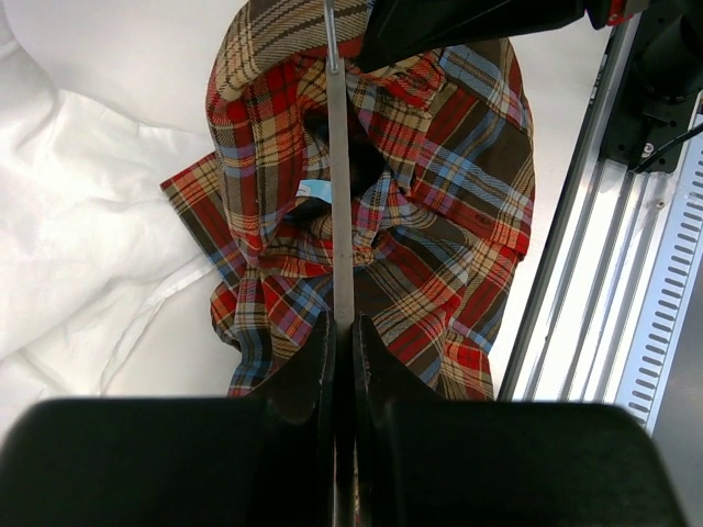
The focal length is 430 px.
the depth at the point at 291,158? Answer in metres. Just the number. 0.216
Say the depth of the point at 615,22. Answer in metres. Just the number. 0.140
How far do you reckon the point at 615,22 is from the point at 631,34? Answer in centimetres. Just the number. 37.6
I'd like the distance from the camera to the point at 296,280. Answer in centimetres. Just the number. 34.3
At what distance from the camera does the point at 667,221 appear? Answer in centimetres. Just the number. 40.6
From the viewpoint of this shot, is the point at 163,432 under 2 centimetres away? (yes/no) No
